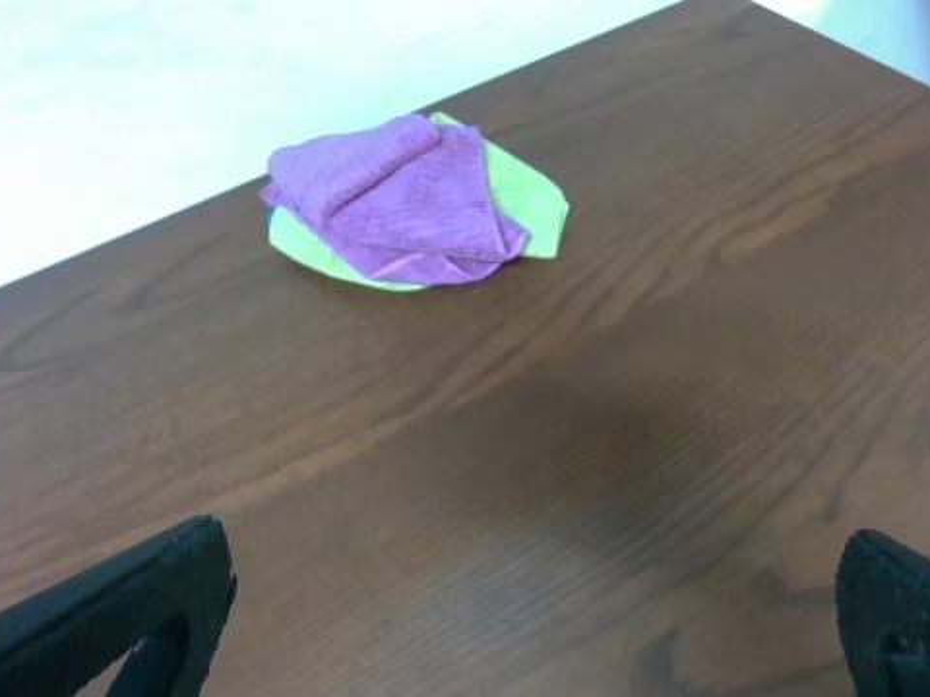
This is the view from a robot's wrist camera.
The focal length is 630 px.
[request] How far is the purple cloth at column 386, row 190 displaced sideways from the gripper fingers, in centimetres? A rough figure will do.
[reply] Left by 11 cm.
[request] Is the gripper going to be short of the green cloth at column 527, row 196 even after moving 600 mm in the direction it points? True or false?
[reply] False.
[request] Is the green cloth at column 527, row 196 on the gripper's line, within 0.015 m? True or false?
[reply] False.
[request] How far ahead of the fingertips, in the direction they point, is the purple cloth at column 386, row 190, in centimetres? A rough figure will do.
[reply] 39 cm.
